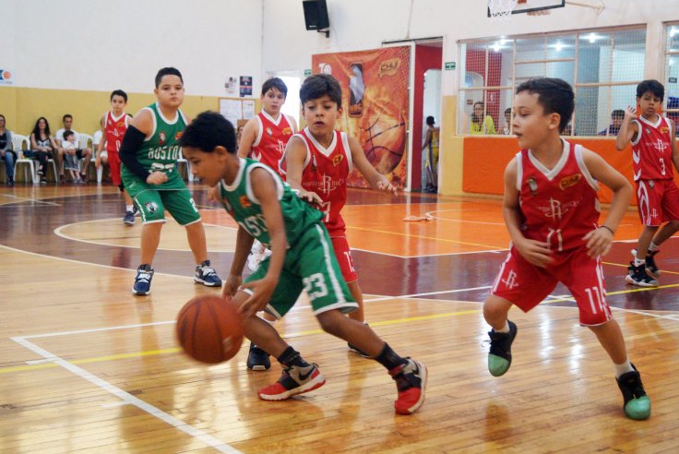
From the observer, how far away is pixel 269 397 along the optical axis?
12.2 feet

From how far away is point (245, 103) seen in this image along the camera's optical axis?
22.4m

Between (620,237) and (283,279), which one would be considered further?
(620,237)

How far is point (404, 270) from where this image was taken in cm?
761

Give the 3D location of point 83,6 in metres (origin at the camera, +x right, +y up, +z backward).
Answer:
(-6.14, 5.28, -19.53)

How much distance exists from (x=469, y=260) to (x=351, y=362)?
408 centimetres

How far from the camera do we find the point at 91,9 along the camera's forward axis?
1967cm

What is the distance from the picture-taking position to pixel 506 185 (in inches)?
149

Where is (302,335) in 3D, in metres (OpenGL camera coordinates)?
(-0.23, -0.67, -5.05)

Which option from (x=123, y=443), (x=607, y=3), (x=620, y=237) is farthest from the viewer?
(x=607, y=3)

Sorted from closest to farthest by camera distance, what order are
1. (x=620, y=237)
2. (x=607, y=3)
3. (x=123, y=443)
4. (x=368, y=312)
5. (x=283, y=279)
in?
(x=123, y=443), (x=283, y=279), (x=368, y=312), (x=620, y=237), (x=607, y=3)

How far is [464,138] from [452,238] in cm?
763

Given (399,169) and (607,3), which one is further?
(399,169)

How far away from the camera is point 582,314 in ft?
11.7

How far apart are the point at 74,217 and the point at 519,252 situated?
9.39m

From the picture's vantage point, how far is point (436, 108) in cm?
2175

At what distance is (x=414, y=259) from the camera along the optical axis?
833 centimetres

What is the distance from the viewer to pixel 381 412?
3584 millimetres

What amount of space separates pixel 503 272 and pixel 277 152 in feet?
10.6

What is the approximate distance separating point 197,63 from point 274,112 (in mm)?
15506

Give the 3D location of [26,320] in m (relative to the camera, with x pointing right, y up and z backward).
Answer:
(-2.04, -0.61, -5.30)

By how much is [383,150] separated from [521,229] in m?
15.5
